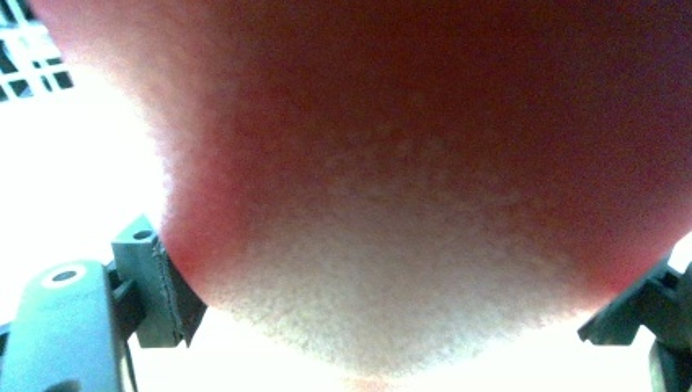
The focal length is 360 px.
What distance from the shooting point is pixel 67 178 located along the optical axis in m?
0.282

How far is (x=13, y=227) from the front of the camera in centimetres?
23.7

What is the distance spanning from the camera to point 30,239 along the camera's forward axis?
22.9 centimetres

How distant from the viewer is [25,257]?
8.57 inches

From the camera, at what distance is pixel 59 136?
0.332 meters

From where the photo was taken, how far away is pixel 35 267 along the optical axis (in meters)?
0.212

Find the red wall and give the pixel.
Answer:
(392, 164)

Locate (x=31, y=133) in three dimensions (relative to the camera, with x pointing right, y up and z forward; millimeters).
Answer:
(-301, 61, 336)

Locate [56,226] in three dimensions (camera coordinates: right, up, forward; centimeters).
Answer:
(-19.8, -2.0, 23.9)

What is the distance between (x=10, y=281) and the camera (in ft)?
0.669

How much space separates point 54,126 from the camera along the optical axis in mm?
346
